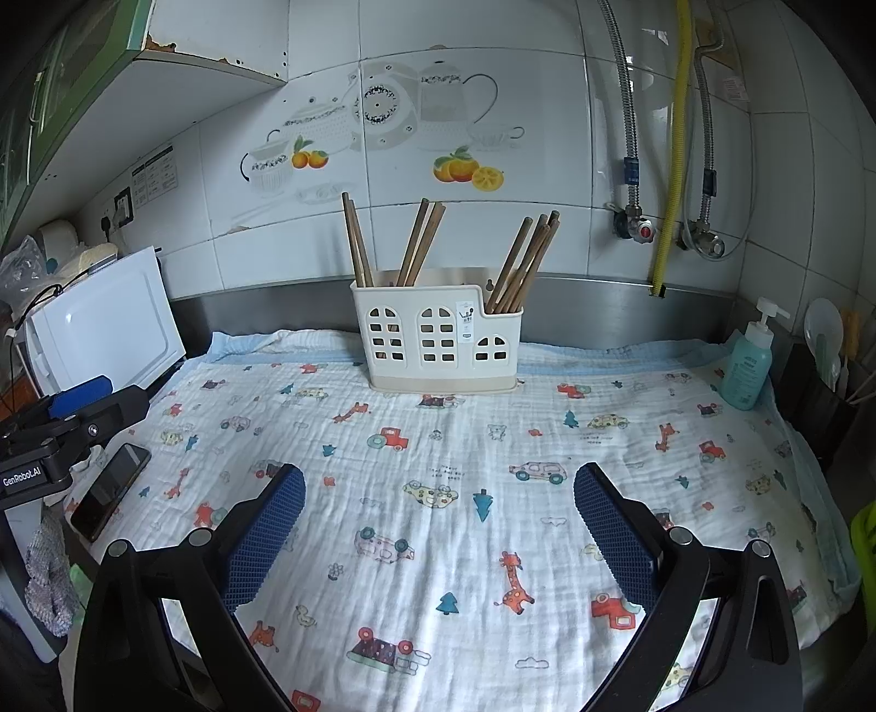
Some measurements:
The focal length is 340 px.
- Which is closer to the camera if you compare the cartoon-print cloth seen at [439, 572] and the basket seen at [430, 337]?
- the cartoon-print cloth
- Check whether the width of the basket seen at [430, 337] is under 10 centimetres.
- no
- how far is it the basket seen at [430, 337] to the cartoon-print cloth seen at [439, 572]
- 0.248 metres
